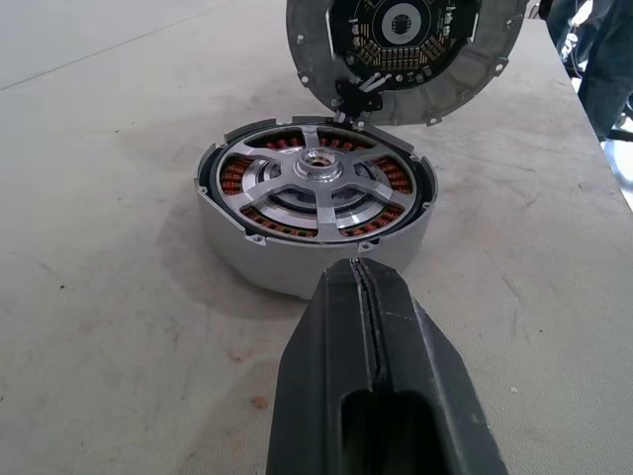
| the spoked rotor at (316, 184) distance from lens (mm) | 159 |
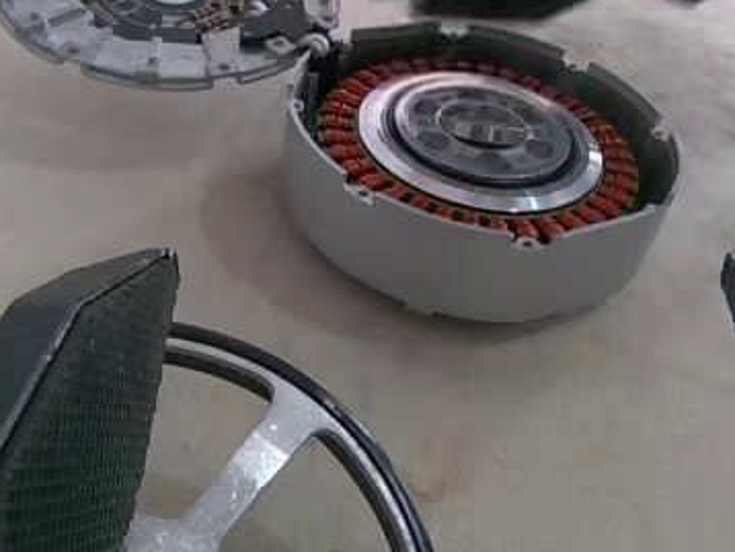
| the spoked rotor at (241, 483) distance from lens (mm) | 104 |
